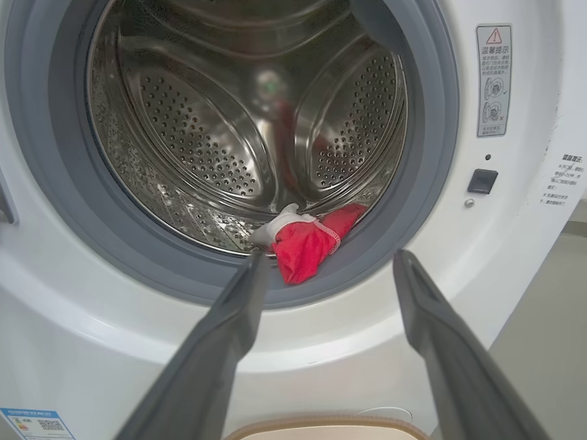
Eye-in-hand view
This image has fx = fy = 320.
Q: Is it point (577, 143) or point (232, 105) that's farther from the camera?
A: point (232, 105)
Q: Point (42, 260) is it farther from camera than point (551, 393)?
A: no
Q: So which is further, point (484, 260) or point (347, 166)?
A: point (347, 166)
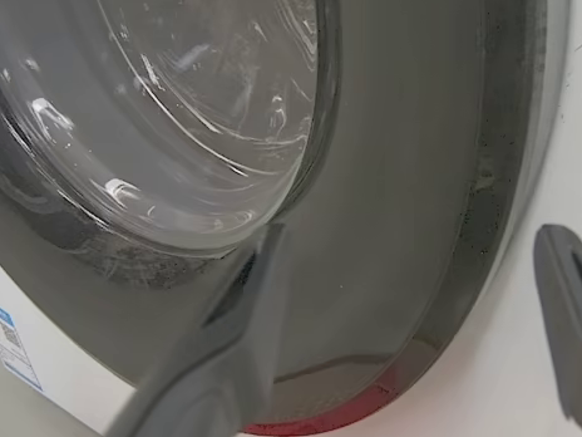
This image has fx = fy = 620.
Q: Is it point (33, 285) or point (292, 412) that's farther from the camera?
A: point (33, 285)
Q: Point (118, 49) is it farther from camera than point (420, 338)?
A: yes
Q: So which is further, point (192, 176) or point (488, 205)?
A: point (192, 176)
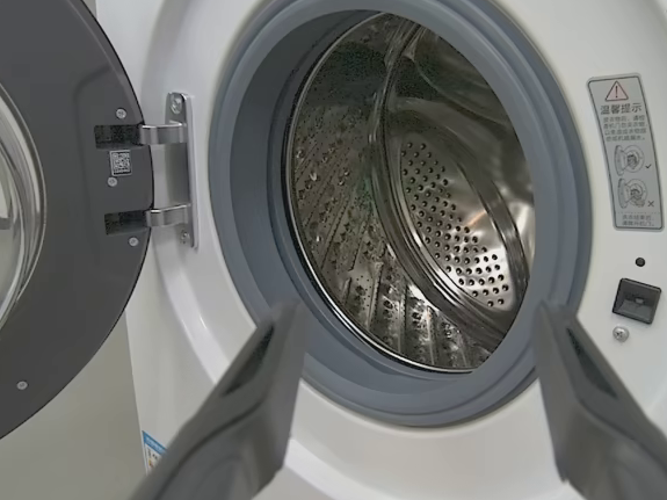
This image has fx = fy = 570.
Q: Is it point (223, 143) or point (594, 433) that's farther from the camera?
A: point (223, 143)
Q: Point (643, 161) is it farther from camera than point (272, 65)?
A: no
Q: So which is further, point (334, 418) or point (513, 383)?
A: point (334, 418)
